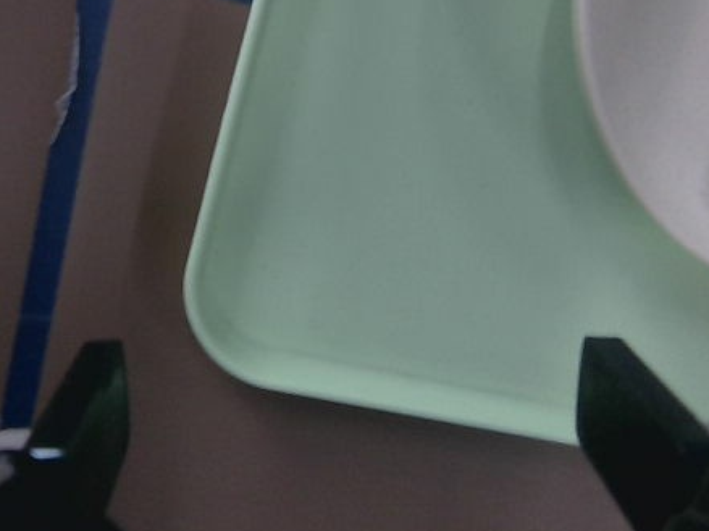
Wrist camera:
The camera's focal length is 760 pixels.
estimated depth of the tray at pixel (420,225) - 251 mm
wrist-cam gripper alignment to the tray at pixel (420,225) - right 28 mm; up 4 mm
